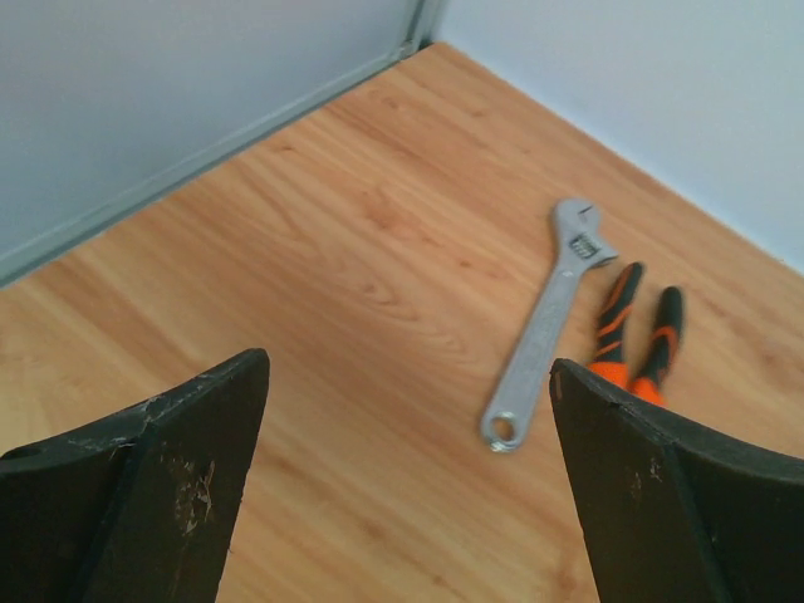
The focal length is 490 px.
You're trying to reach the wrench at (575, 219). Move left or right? right
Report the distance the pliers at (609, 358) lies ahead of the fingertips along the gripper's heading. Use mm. approx. 102mm
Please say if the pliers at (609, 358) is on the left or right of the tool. right
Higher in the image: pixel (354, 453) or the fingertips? the fingertips
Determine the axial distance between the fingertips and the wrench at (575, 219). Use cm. approx. 23.5cm
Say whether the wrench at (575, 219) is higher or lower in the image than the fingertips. higher
